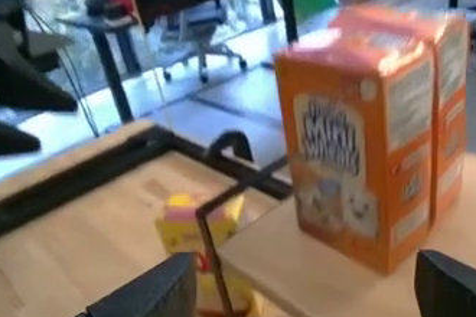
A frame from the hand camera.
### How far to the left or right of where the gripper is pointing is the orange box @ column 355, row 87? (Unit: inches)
1.2 in to the right

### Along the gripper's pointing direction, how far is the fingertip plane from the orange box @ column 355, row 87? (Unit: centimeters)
12.4 cm

